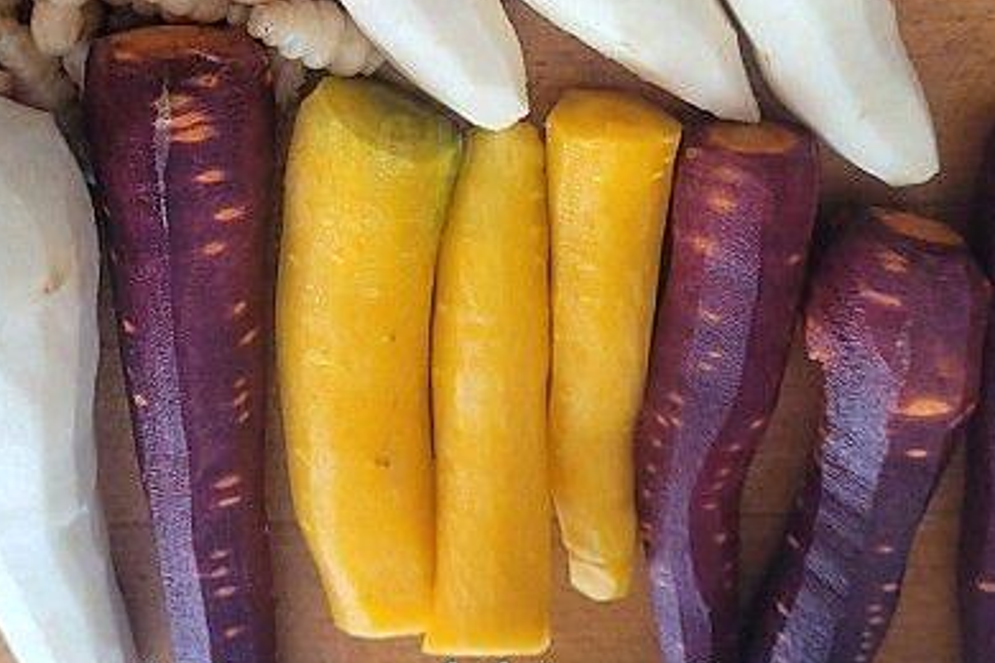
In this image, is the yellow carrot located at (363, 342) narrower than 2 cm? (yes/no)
no

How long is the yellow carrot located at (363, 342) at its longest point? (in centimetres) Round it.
I'd put the yellow carrot located at (363, 342) at 12 cm.

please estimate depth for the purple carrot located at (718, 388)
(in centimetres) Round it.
Roughly 45 cm from the viewpoint.

